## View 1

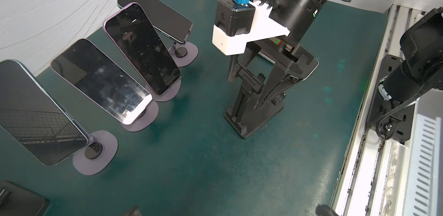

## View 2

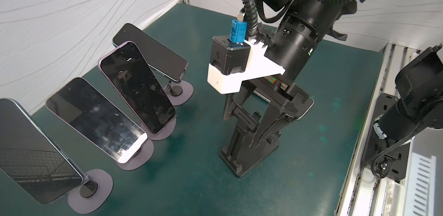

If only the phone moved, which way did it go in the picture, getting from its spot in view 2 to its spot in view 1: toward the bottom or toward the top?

toward the top

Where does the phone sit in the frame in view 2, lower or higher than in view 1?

lower

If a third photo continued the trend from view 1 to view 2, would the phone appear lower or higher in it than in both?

lower

